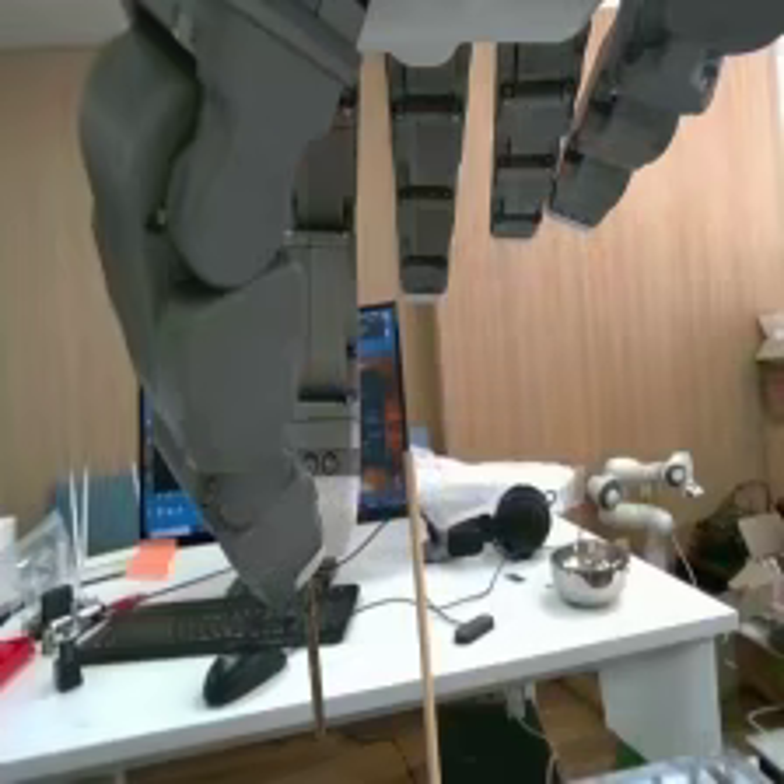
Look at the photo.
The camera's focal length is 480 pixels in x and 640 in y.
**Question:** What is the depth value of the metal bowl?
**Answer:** roughly 0.677 m

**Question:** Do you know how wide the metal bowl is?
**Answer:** roughly 0.096 m

